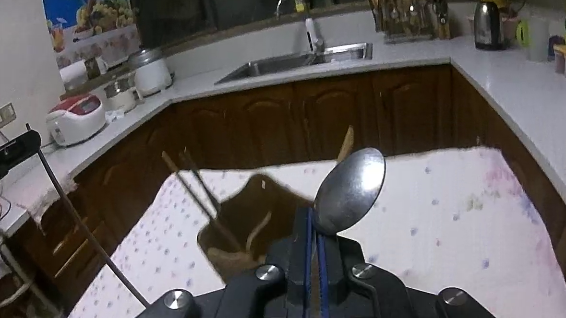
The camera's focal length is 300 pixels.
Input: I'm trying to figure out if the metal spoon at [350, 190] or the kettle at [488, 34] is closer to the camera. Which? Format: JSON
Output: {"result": "metal spoon"}
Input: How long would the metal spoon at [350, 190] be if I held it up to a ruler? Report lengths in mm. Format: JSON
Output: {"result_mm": 36}
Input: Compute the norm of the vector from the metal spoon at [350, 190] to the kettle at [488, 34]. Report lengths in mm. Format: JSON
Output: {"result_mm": 1457}
